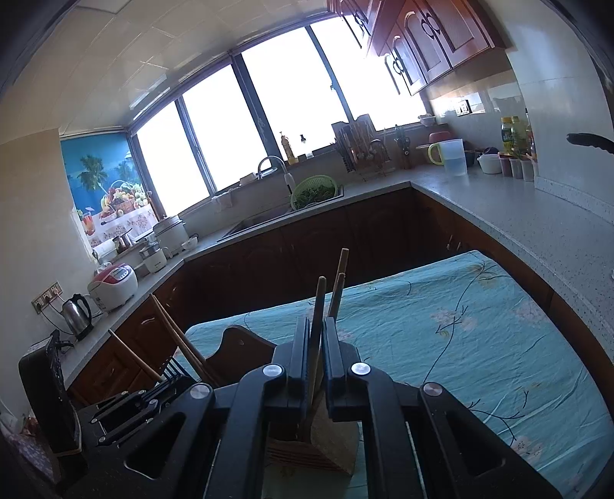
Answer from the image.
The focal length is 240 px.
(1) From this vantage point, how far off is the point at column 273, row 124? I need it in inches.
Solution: 59.9 inches
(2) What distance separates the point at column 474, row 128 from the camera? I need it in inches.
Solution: 36.2 inches
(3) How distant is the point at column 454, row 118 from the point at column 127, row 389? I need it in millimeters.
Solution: 2324 millimeters
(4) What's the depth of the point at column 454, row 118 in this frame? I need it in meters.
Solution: 1.098 meters
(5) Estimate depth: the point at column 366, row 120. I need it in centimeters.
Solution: 127.6 centimeters
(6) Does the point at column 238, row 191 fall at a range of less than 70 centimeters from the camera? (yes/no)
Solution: no
